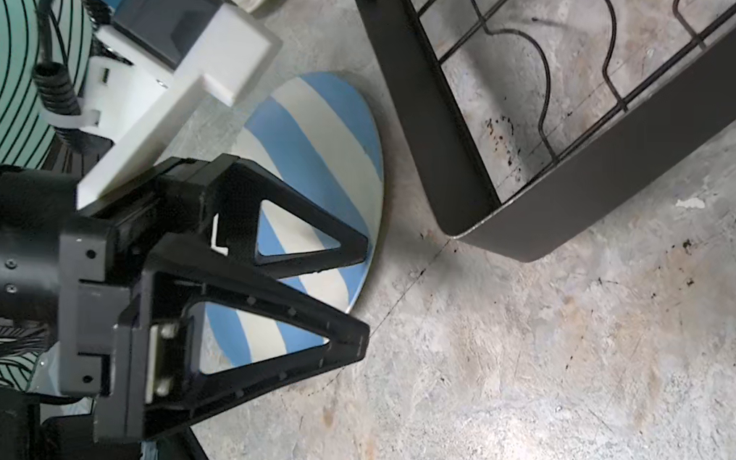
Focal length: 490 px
* **farther from camera (pixel (285, 309) vs the blue-and-cream striped plate at (316, 140)):** the blue-and-cream striped plate at (316, 140)
* **depth to pixel (588, 318):** 0.198 m
* **depth order pixel (721, 326) vs pixel (521, 308) - farther:** pixel (521, 308)
* **d(pixel (546, 114), the blue-and-cream striped plate at (316, 140)):** 0.186 m
* **range to pixel (546, 114):** 0.228 m
* **camera depth of pixel (671, 237):** 0.175 m
